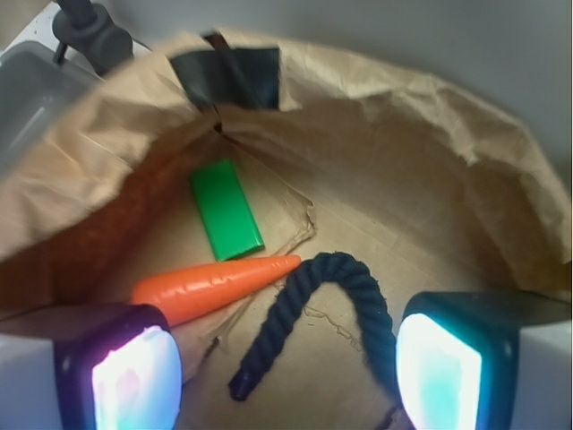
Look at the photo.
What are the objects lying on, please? They are lying on crumpled brown paper that looks like the inside of a paper bag.
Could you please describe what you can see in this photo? The photo looks down into crumpled brown paper, like an open paper bag, holding an orange carrot, a green rectangular block and a dark twisted rope-like piece bent into a curve. Two gripper fingers with brightly glowing pads are at the lower left and right. Part of a grey container is visible at the upper left.
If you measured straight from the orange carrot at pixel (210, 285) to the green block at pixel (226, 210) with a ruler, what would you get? 0.046 meters.
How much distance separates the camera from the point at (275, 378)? 0.167 meters.
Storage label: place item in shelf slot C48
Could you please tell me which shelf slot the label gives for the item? Shelf slot C48
